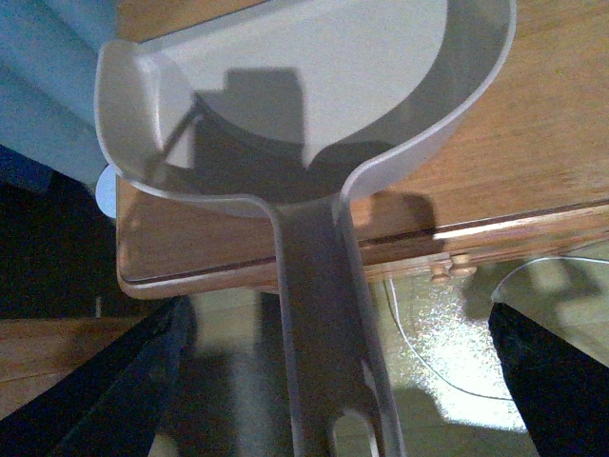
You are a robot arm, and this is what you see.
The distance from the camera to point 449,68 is 214mm.
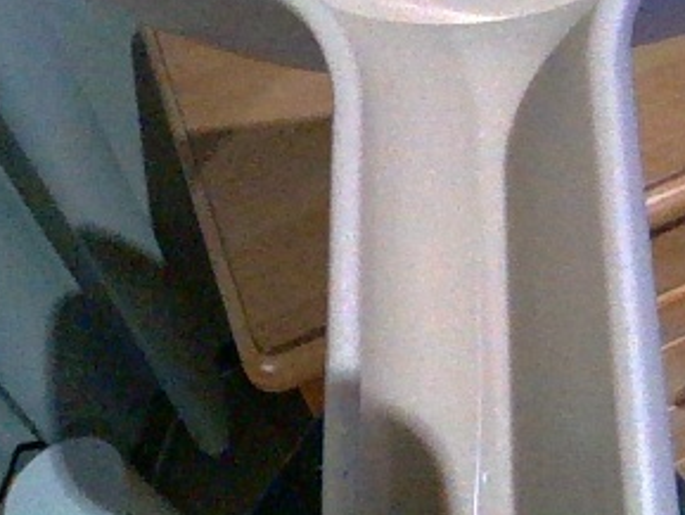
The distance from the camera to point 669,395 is 588mm.
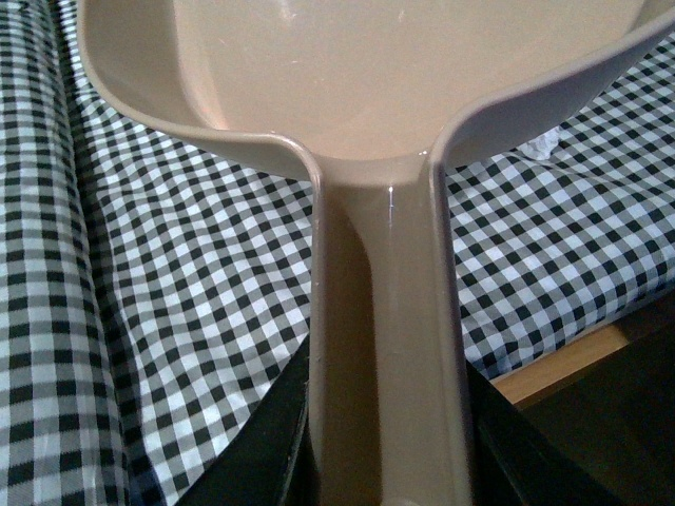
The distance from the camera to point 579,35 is 158mm.
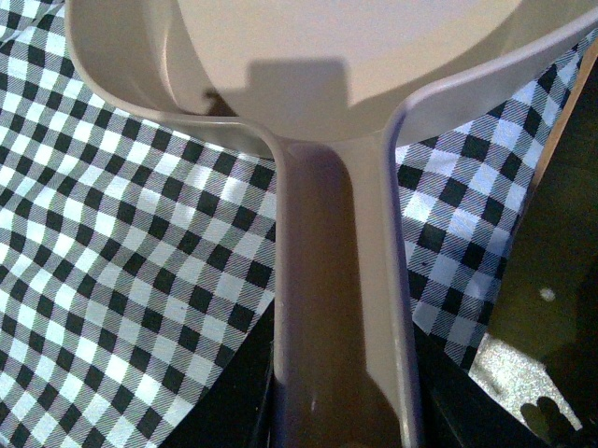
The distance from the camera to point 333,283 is 94mm.
